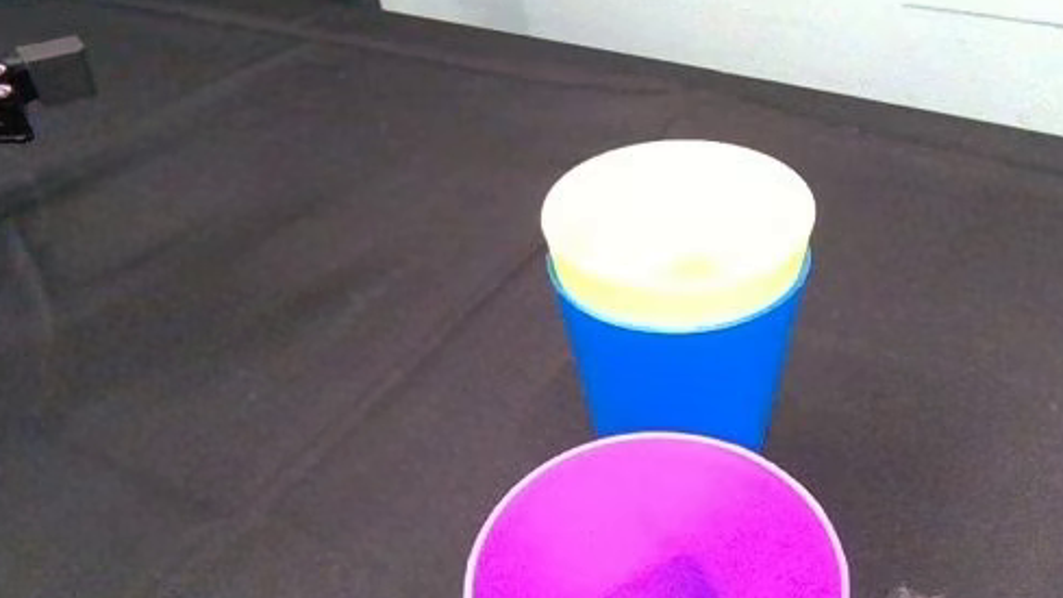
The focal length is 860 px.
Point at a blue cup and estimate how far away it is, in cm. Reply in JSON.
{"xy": [701, 381], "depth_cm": 19.8}
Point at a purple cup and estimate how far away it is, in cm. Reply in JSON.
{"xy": [657, 586], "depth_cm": 18.4}
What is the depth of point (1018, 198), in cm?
36.0
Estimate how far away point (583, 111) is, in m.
0.44
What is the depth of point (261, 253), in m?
0.37
